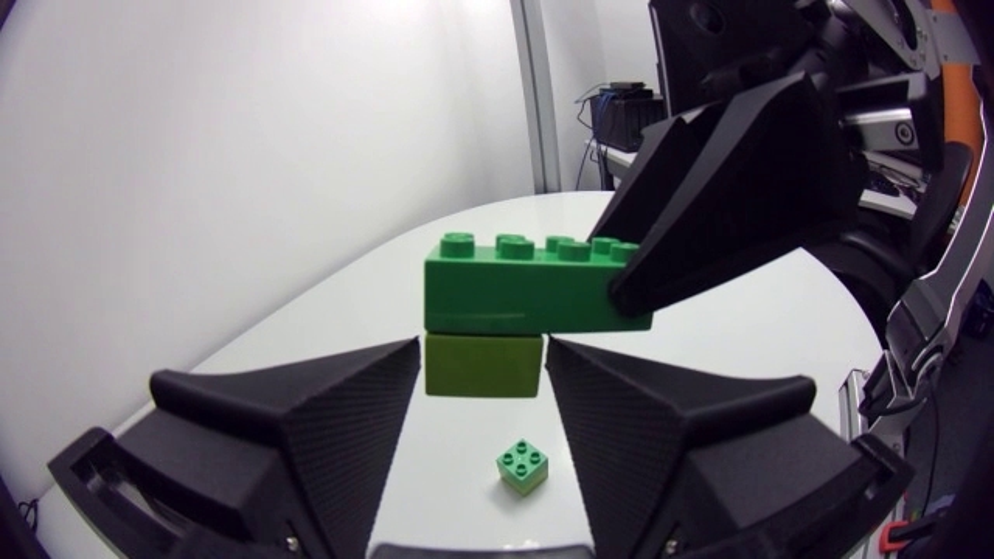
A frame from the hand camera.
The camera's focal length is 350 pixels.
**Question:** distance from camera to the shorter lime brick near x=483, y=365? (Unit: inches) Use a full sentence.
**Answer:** The distance between the lens and the shorter lime brick near x=483, y=365 is 3.5 in.

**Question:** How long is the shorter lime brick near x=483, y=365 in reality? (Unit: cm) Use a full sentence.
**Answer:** Lengthwise, the shorter lime brick near x=483, y=365 comes in at around 3.1 cm.

